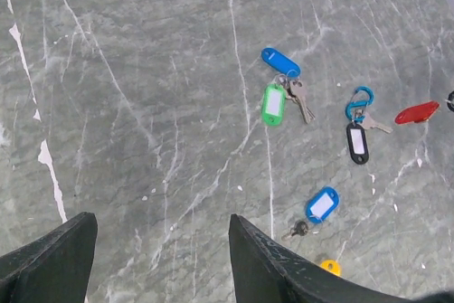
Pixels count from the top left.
Looking at the black tag at 354,132 and the blue tag at 325,203, the one lying closer to the gripper's fingertips is the blue tag.
To place the green tag at 274,96 at the black tag at 354,132, the robot would have to move it horizontally to the right in the image.
the on-screen vertical direction for getting the green tag at 274,96 to the blue tag at 325,203 is down
